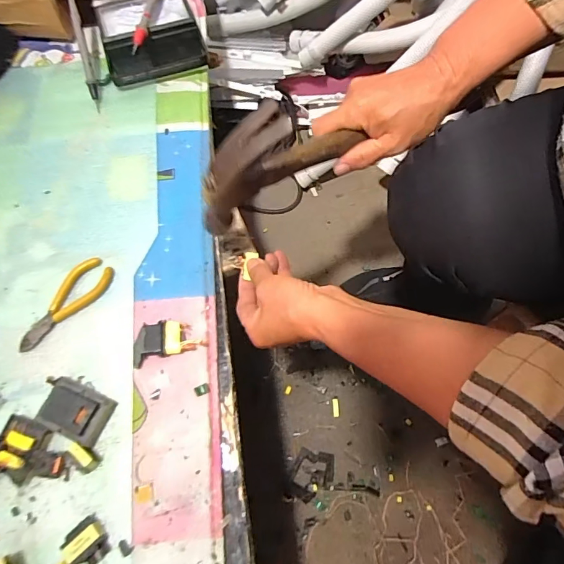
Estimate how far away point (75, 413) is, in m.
0.34
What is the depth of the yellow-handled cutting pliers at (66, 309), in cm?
39.7
